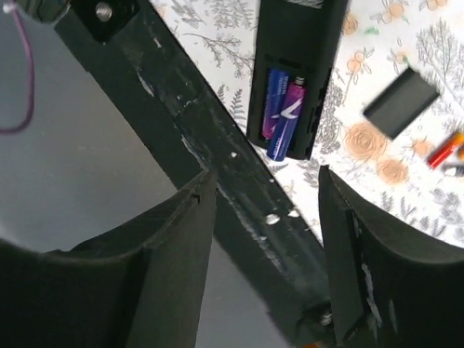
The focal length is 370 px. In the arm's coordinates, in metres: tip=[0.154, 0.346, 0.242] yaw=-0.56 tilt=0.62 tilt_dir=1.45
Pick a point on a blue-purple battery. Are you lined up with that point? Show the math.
Blue-purple battery: pixel (296, 91)
Spot straight below the gripper: (296, 136)
Gap right in the picture ≈ 0.001 m
Gap up in the picture ≈ 0.027 m
Picture right, in the arm's axes = (cos(yaw), sin(yaw)) = (cos(-0.56), sin(-0.56)) = (0.847, -0.531)
Picture up, in the arm's axes = (-sin(yaw), cos(yaw)) = (0.531, 0.847)
Move = gap right × picture right + gap up × picture up = 0.001 × (0.847, -0.531) + 0.027 × (0.531, 0.847) = (0.015, 0.022) m
Target = tip + move = (0.154, 0.346) + (0.015, 0.022) = (0.169, 0.368) m
Length of the move = √(0.015² + 0.022²) = 0.027 m
Lined up (within 0.02 m)? 0.027 ≥ 0.02, so no
